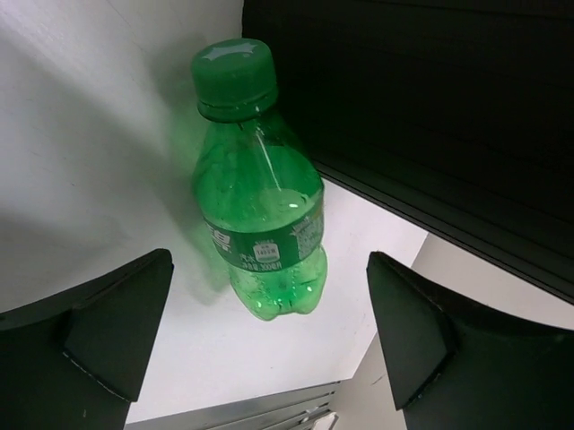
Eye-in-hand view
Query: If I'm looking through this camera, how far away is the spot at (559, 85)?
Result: approximately 9.5 cm
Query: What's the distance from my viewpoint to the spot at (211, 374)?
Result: approximately 27.5 cm
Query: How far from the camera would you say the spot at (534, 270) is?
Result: approximately 13.2 cm
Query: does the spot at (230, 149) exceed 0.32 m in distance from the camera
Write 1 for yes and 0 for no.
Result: 0
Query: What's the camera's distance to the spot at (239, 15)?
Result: approximately 15.7 cm
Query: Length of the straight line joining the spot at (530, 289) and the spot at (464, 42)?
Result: approximately 93.0 cm
